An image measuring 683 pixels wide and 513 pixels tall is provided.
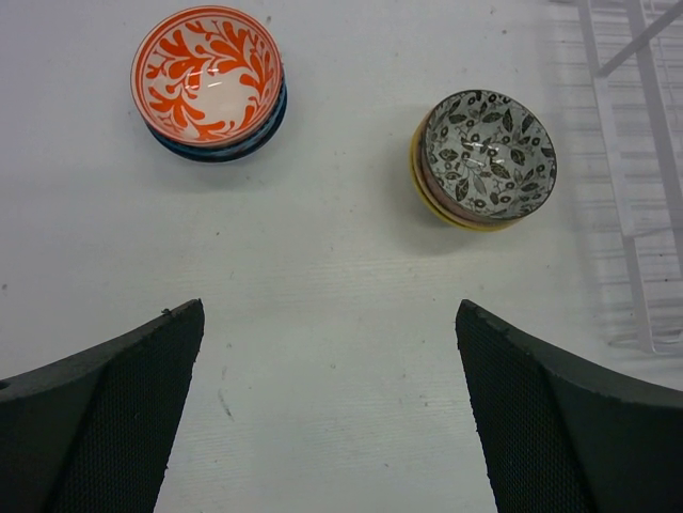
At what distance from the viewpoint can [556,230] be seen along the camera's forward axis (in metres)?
0.43

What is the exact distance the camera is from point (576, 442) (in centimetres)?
7.0

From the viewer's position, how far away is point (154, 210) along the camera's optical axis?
0.37m

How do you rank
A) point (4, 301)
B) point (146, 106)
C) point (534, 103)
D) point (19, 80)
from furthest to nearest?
point (534, 103)
point (19, 80)
point (4, 301)
point (146, 106)

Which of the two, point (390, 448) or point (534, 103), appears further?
point (534, 103)

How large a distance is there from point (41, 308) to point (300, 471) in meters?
0.26

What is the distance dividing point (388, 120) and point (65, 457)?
397 mm

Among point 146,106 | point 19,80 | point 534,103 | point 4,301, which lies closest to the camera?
point 146,106

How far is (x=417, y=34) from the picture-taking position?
1.452 ft

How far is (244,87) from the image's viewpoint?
1.171ft

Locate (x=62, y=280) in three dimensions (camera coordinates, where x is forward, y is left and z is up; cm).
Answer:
(35.4, 24.6, -1.8)

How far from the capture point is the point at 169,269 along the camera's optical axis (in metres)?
0.37

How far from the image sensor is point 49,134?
1.221 ft

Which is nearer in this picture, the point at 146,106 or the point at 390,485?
the point at 146,106

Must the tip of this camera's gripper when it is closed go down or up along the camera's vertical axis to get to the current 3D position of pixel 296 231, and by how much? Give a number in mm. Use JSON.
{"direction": "up", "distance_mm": 51}

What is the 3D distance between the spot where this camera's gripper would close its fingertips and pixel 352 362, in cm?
23.8

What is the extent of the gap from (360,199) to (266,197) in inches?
3.51

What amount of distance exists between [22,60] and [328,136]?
288 millimetres

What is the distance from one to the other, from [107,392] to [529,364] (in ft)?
0.30

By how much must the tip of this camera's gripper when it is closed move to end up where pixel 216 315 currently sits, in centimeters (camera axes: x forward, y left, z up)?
(21.8, 10.8, -2.5)

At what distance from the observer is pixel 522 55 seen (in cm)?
45.7

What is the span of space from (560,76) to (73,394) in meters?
0.53

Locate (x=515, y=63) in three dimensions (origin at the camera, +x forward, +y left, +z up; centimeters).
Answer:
(45.4, -18.5, 21.6)

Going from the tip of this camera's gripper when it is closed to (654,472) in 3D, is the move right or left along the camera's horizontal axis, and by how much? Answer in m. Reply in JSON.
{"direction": "right", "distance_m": 0.050}

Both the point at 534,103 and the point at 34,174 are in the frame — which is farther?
the point at 534,103

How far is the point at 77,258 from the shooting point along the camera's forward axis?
358mm

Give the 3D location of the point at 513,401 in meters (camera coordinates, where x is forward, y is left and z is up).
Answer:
(0.097, -0.039, -0.033)
